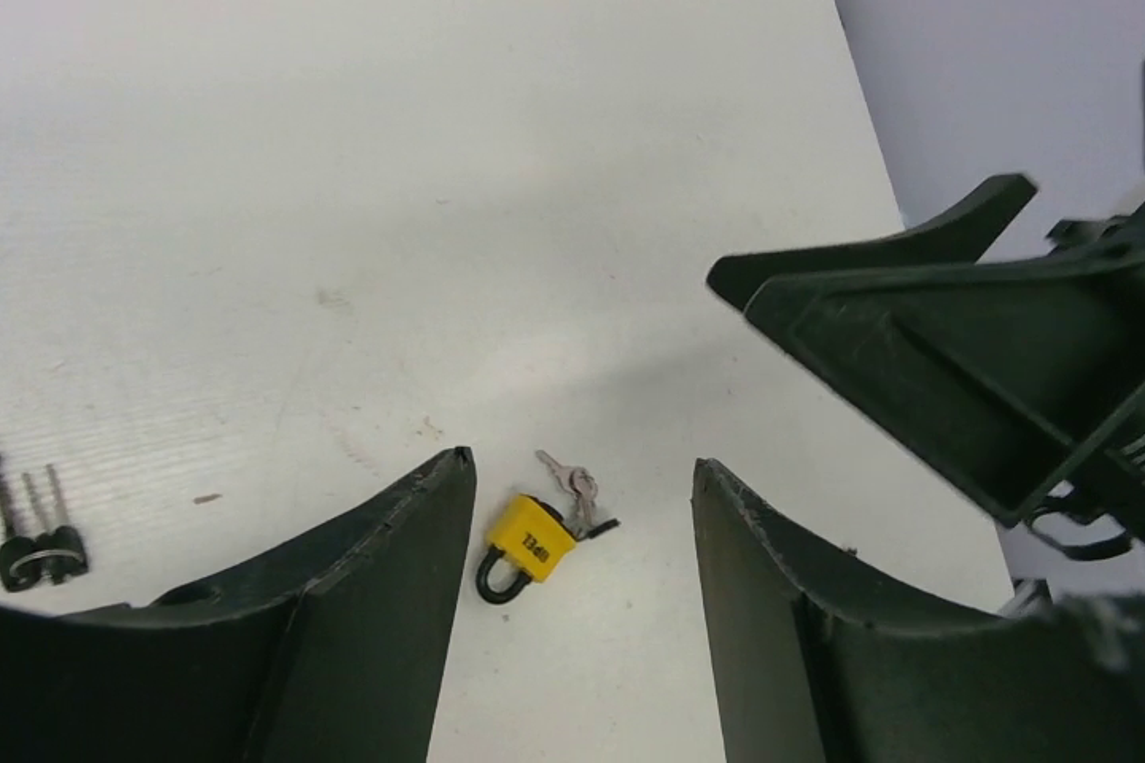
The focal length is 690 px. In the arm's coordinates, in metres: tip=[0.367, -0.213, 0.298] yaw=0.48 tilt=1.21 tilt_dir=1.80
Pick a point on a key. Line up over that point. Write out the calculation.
Key: at (19, 563)
Where the gripper would land: (313, 523)
Error right in the picture ≈ -0.126 m
Error up in the picture ≈ -0.023 m
Picture right, in the arm's axes = (cos(yaw), sin(yaw)) = (cos(0.48), sin(0.48)) = (0.887, 0.462)
Picture up, in the arm's axes = (-sin(yaw), cos(yaw)) = (-0.462, 0.887)
Move = error right × picture right + error up × picture up = -0.126 × (0.887, 0.462) + (-0.023) × (-0.462, 0.887) = (-0.101, -0.079) m
New position = tip + move = (0.367, -0.213) + (-0.101, -0.079) = (0.266, -0.292) m
Length of the move = √((-0.101)² + (-0.079)²) = 0.128 m
Lined up to begin with (within 0.02 m)? 0.128 ≥ 0.02, so no
